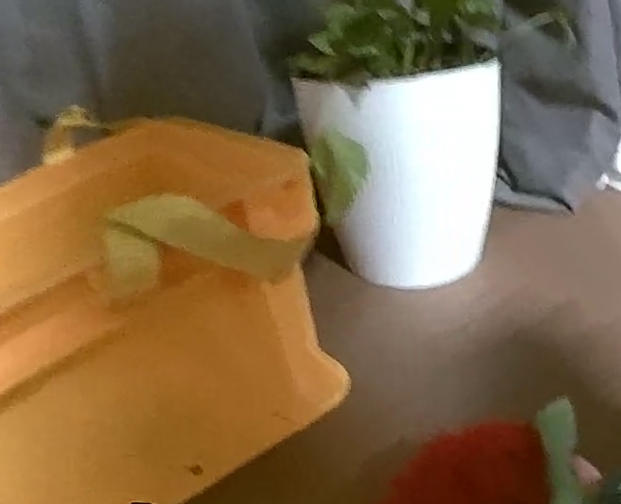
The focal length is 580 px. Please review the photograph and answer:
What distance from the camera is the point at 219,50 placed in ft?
1.307

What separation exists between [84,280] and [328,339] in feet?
0.661

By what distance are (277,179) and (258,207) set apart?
1.4 centimetres

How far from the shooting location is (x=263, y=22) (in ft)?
1.576

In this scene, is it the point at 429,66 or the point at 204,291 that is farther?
the point at 429,66

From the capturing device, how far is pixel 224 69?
1.338 feet

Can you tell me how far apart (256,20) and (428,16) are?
0.193 meters

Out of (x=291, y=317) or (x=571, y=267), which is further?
(x=571, y=267)

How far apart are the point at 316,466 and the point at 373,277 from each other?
171 mm

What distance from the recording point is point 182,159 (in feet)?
1.120

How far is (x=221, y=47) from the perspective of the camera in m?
0.398

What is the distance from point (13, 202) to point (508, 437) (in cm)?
31.4

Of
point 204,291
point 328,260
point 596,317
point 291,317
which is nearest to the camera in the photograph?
point 204,291

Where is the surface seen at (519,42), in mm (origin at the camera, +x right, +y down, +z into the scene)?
(172, -186, 455)

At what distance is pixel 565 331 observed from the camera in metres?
0.337

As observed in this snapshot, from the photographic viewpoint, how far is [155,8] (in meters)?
0.354

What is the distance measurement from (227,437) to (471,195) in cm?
22.3

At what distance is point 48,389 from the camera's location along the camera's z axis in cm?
21.2

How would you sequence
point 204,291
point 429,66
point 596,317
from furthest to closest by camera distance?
1. point 429,66
2. point 596,317
3. point 204,291

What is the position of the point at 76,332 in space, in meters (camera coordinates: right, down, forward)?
(-0.090, 0.028, 0.208)

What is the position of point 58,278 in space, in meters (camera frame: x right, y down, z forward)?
(-0.091, 0.007, 0.197)

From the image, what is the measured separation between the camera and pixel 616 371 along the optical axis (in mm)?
297

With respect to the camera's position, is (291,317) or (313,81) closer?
(291,317)
